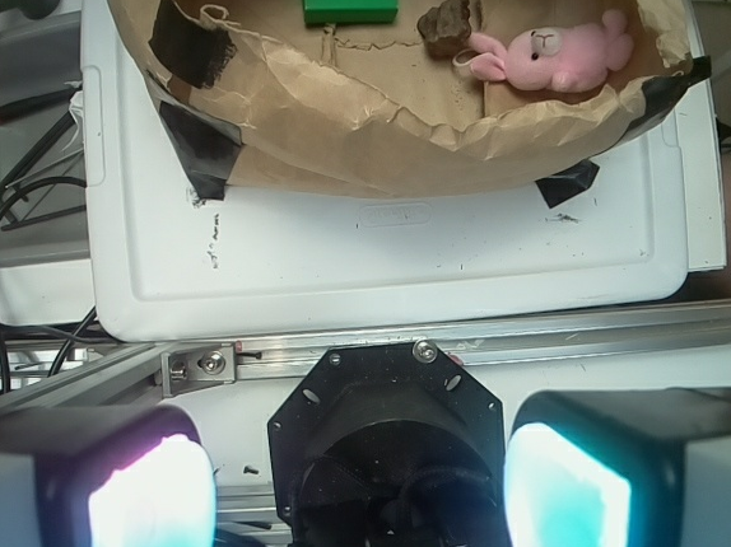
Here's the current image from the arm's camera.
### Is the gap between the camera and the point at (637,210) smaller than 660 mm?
yes

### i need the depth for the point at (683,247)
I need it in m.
0.299 m

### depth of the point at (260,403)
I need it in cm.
30.1 cm

